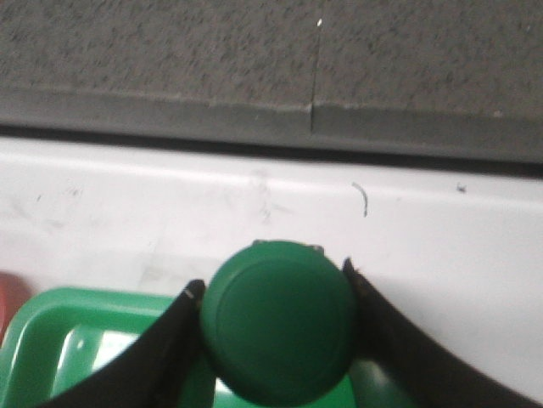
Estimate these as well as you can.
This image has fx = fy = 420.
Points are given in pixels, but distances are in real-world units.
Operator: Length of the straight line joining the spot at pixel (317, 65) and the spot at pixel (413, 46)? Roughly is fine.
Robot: Roughly 56 millimetres in a straight line.
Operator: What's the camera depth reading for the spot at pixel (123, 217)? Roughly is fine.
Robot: It's roughly 317 millimetres from the lens.
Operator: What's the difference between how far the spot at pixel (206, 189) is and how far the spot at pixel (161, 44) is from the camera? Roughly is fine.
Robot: It's 68 millimetres farther away.
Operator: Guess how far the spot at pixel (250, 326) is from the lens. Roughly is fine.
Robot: The spot at pixel (250, 326) sits about 93 millimetres away.
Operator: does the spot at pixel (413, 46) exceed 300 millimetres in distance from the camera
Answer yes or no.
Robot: no
